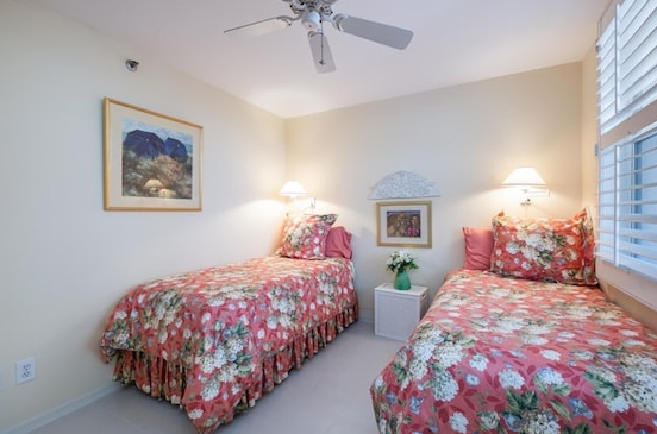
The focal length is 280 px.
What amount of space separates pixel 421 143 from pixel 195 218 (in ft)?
7.63

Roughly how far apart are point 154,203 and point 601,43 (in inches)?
125

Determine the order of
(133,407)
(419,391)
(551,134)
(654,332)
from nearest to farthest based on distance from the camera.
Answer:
(419,391)
(654,332)
(133,407)
(551,134)

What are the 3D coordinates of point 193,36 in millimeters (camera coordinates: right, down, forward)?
(-938, -1262, 2027)

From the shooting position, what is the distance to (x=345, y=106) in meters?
3.29

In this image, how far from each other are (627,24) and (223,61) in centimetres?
253

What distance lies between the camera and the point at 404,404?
3.38ft

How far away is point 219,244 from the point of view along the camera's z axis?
2.84 metres

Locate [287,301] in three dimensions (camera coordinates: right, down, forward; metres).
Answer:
(-0.29, 0.62, 2.06)

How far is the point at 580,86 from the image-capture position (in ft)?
7.41

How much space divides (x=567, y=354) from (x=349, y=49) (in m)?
2.22

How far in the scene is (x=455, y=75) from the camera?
2.55m

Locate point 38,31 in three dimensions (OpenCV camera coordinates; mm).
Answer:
(-1704, -1093, 1745)

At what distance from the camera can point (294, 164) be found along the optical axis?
3.66 m

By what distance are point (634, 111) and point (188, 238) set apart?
3.05 meters

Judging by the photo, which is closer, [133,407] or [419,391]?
[419,391]

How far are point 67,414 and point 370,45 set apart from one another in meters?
3.13

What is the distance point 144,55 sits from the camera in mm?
2246

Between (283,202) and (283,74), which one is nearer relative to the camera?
(283,74)

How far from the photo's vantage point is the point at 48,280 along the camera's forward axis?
5.74 ft

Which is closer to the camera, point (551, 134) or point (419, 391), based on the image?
point (419, 391)

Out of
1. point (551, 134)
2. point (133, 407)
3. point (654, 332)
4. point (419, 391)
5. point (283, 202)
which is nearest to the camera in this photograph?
point (419, 391)

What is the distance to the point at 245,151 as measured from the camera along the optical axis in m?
3.14
